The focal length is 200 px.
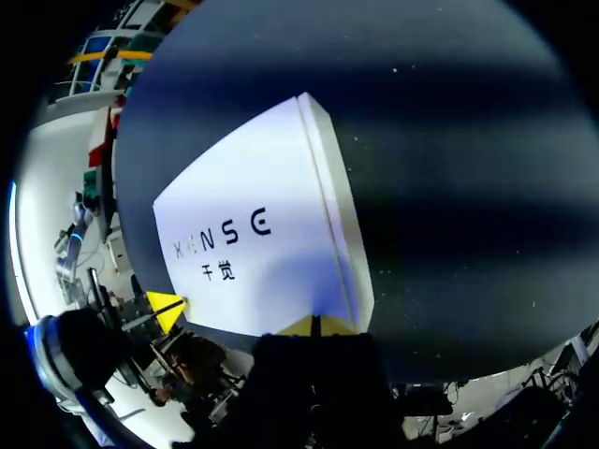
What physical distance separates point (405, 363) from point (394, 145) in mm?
187

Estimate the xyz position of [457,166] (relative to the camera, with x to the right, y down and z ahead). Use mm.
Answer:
(91, -46, 92)

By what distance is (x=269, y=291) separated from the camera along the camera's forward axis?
11.1 centimetres

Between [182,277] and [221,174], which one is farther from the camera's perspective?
[182,277]

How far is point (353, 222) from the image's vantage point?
0.110 metres

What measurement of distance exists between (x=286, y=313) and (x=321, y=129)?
0.104m

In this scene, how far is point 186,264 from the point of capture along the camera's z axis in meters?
0.146

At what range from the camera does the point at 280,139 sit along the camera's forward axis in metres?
0.088

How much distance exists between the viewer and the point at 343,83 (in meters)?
0.103

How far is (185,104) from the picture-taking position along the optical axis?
0.538 ft

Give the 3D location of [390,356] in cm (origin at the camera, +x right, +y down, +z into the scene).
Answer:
(7.3, 11.0, 15.0)

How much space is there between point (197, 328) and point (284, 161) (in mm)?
358

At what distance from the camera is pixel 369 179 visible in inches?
4.66

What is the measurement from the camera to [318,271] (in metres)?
0.096

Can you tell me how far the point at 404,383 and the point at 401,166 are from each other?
0.213 metres

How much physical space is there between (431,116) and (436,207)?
60mm

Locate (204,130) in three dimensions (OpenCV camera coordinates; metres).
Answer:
(-0.115, -0.115, 0.161)

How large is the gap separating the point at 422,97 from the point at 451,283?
13.0cm

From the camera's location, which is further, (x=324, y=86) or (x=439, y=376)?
(x=439, y=376)

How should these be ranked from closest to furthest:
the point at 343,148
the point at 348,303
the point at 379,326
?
the point at 348,303, the point at 343,148, the point at 379,326

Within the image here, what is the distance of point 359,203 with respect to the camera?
125mm

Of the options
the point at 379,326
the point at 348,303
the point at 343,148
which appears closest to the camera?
the point at 348,303

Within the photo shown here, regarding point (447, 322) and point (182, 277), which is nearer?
point (447, 322)
